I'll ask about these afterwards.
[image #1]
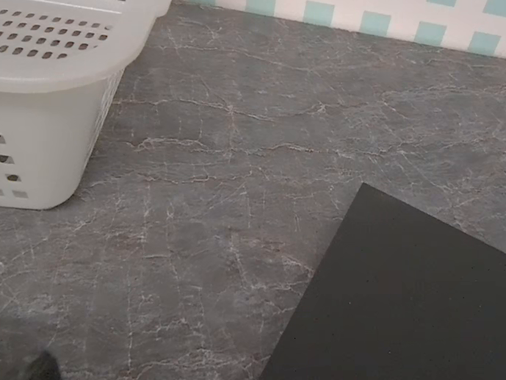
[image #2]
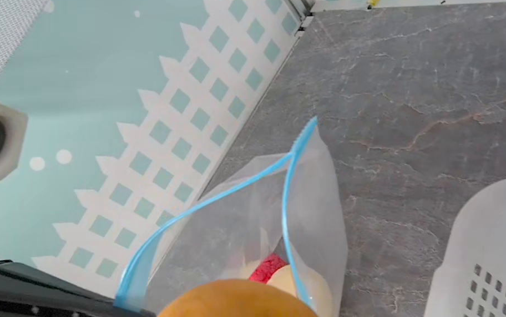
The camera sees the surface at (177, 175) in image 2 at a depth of 68.1 centimetres.
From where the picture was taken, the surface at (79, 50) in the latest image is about 55.4 centimetres away.
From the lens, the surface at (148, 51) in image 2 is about 60.9 centimetres away.
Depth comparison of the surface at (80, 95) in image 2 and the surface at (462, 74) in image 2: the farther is the surface at (80, 95) in image 2.
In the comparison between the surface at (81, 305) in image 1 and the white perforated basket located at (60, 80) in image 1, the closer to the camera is the white perforated basket located at (60, 80) in image 1.
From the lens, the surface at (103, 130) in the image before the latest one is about 31.1 centimetres away.
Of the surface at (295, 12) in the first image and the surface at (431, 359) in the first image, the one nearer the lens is the surface at (431, 359) in the first image.
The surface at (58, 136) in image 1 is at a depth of 21.4 centimetres.
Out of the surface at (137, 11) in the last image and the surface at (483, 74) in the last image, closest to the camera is the surface at (483, 74) in the last image.
